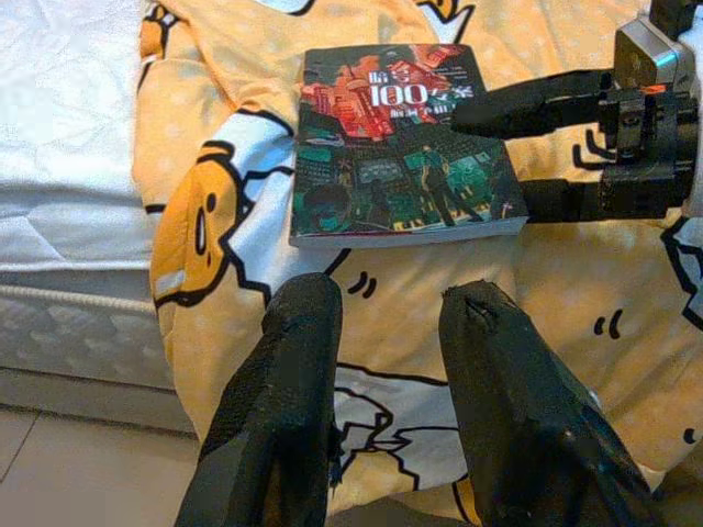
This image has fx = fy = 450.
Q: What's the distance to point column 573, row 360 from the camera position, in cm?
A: 31.3 centimeters.
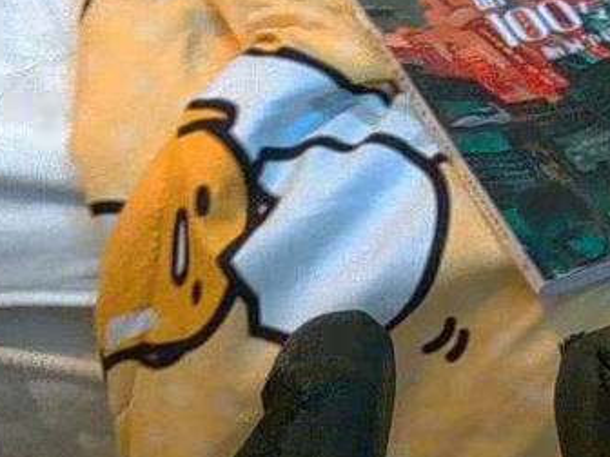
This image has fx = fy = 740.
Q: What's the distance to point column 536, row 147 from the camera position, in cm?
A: 30.0 centimeters.
